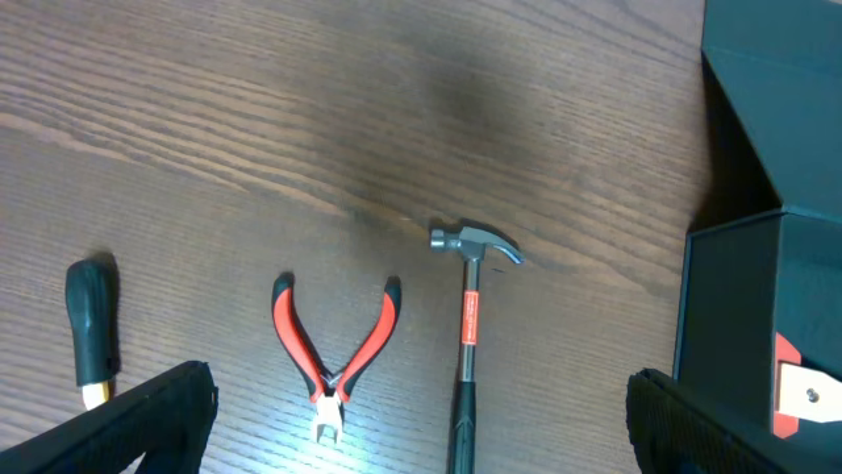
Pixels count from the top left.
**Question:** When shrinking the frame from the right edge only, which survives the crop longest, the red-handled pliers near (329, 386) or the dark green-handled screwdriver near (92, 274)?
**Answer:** the dark green-handled screwdriver

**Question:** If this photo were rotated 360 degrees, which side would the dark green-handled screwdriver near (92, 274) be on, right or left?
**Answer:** left

